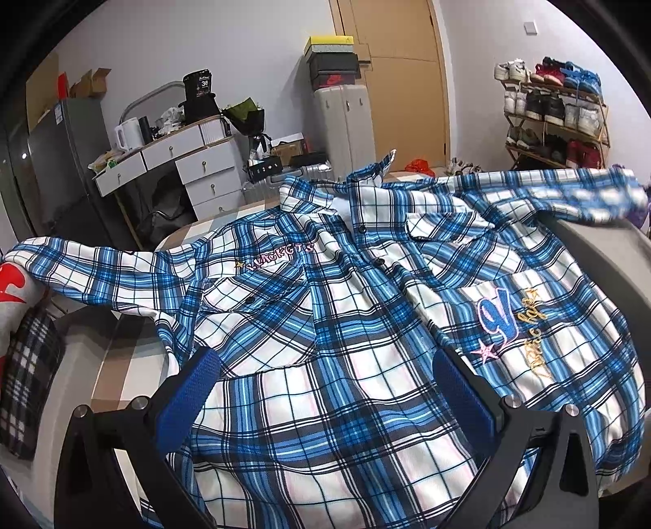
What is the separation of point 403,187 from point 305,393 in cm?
39.1

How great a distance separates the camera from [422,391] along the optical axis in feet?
0.542

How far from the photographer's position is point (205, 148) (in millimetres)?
1114

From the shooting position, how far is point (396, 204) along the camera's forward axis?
323mm

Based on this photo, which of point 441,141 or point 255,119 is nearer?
point 255,119

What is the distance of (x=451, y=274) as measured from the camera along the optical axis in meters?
0.257

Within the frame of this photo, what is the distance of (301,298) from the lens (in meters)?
0.263

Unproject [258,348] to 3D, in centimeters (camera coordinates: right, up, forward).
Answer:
(-5.9, -6.4, 21.7)

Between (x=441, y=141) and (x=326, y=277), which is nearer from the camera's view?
(x=326, y=277)

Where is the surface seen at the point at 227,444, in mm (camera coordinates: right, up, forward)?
(-67, -116, 138)

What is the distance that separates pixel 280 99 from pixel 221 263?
155.6cm

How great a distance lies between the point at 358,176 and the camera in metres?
0.346

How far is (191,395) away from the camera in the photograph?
77mm

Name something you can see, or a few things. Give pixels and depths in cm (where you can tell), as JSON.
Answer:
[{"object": "grey worktop", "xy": [601, 260]}, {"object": "blue-and-white plaid shirt", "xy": [325, 325], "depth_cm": 23.1}]

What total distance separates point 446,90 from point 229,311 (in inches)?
87.40

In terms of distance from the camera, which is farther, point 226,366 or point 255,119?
point 255,119

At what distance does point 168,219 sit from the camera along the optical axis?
133.4 cm

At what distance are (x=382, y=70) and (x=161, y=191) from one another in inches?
70.15
